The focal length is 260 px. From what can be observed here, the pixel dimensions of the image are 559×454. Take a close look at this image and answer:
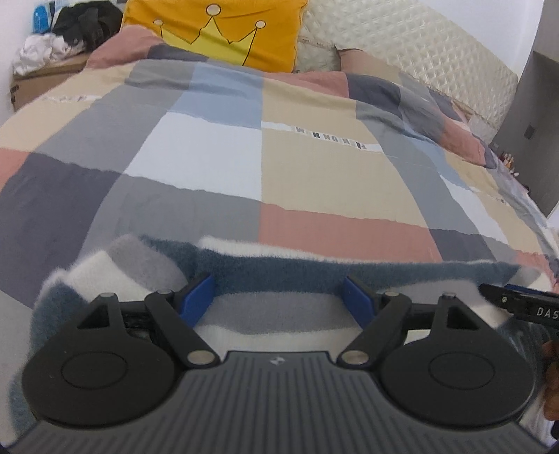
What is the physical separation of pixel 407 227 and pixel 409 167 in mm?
213

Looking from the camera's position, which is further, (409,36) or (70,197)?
(409,36)

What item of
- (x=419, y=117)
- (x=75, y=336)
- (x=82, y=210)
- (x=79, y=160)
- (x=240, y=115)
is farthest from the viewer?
(x=419, y=117)

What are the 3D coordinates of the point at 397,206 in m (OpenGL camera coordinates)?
(0.172, 0.020, -0.358)

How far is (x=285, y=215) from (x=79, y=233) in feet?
0.70

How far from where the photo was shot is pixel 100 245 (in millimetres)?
188

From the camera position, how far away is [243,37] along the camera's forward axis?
2.220ft

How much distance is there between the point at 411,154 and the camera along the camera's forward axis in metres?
0.54

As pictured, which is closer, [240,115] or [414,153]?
[240,115]

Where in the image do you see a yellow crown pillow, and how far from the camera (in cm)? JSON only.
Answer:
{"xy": [217, 32], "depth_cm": 65.7}

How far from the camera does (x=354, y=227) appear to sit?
29.9cm

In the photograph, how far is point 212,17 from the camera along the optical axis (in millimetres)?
644

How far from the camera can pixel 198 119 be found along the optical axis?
40.2cm

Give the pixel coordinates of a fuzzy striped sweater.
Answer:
(244, 265)

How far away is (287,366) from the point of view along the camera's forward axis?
2.30 inches

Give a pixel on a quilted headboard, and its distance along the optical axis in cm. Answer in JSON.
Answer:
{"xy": [419, 44], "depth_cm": 80.1}

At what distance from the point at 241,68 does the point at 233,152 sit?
378 millimetres

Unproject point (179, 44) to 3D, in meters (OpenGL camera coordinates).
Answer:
(-0.312, 0.544, -0.637)

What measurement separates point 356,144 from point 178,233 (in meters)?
0.39

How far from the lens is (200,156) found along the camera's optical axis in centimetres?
32.3
